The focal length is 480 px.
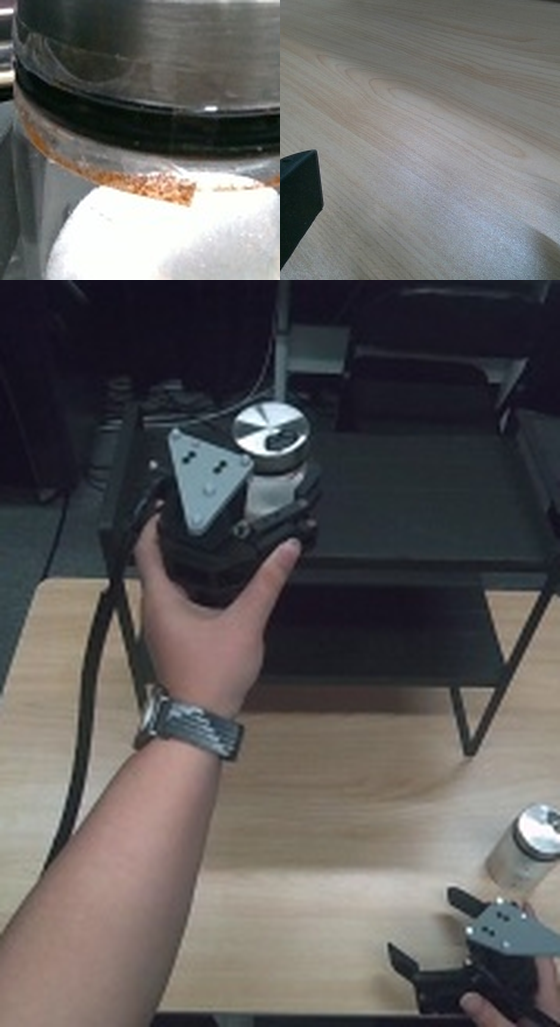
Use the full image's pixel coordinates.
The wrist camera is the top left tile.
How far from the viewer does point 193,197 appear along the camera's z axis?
0.066 metres

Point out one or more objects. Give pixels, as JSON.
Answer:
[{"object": "glass jar", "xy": [186, 173]}]

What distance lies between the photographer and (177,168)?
0.210ft

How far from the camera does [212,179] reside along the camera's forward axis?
0.065 m

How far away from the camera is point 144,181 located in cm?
6.5

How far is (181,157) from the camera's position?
0.063 metres

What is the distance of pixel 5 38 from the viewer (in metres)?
1.939
